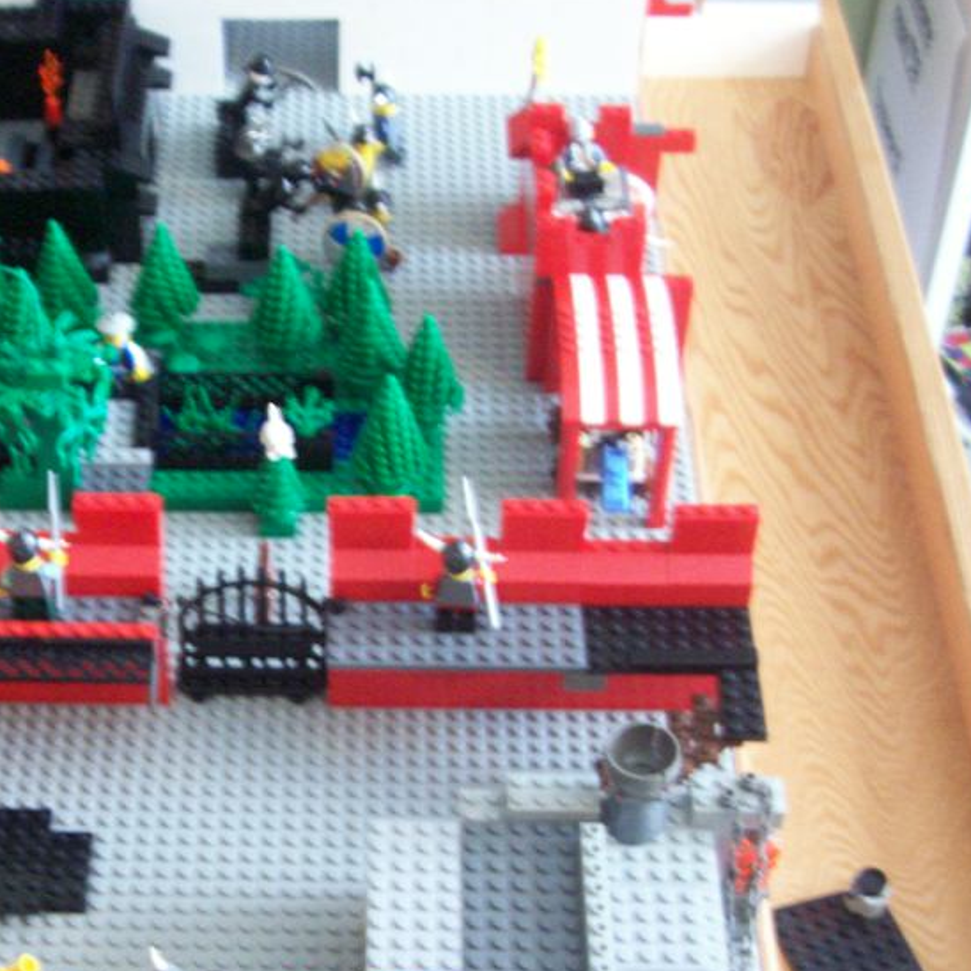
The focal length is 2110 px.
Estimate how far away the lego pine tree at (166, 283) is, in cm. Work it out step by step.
Edges: (173, 237), (145, 341)
Physical size: about 5.0 cm
Size in the image = sqrt((173 - 145)^2 + (341 - 237)^2) = 108 px
Depth = focal length * physical size / size in the image = 2110 * 5.0 / 108 = 97.7 cm
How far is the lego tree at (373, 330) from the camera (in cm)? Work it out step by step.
Edges: (359, 279), (371, 400)
Physical size: about 5.5 cm
Size in the image = sqrt((371 - 359)^2 + (400 - 279)^2) = 122 px
Depth = focal length * physical size / size in the image = 2110 * 5.5 / 122 = 95.1 cm
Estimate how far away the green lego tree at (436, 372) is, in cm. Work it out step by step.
Edges: (413, 333), (448, 423)
Physical size: about 4.3 cm
Size in the image = sqrt((448 - 413)^2 + (423 - 333)^2) = 97 px
Depth = focal length * physical size / size in the image = 2110 * 4.3 / 97 = 93.5 cm
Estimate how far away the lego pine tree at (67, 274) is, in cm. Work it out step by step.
Edges: (42, 236), (96, 327)
Physical size: about 5.0 cm
Size in the image = sqrt((96 - 42)^2 + (327 - 236)^2) = 106 px
Depth = focal length * physical size / size in the image = 2110 * 5.0 / 106 = 99.5 cm
